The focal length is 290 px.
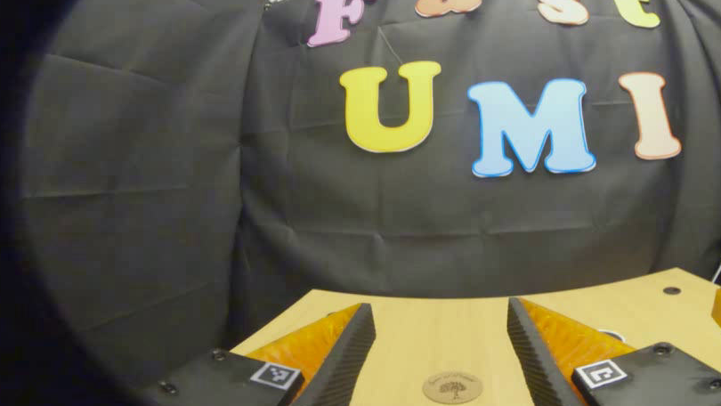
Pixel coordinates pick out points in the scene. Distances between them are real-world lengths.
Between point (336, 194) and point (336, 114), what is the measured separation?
10.58 inches

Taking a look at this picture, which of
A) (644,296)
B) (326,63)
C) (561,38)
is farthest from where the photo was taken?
(326,63)

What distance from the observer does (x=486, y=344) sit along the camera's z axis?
36.7cm

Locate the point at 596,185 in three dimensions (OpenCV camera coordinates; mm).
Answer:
(621, -39, 567)

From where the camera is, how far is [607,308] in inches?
13.56

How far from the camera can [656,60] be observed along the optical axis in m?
0.385

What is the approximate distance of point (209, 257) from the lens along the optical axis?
0.898 meters

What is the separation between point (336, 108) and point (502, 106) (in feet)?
1.570

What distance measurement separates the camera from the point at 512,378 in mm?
270

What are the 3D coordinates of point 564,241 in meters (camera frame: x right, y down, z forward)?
(0.541, 0.137, 0.623)

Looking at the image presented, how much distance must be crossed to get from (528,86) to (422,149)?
357 mm

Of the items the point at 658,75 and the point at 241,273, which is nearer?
the point at 658,75

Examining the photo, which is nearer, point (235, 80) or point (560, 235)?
point (560, 235)

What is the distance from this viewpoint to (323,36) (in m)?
0.784

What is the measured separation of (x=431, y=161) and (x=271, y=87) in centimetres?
61.7

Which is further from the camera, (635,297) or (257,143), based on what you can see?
(257,143)

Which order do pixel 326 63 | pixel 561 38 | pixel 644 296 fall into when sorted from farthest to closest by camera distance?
pixel 326 63
pixel 561 38
pixel 644 296

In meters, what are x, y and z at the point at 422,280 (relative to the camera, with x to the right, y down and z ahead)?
(0.166, 0.253, 0.779)

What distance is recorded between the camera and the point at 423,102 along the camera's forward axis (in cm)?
71.6

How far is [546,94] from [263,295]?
3.931 ft

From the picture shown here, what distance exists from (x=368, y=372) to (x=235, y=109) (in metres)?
0.967

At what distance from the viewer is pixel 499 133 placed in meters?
0.635

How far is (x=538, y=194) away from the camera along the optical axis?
63.6cm
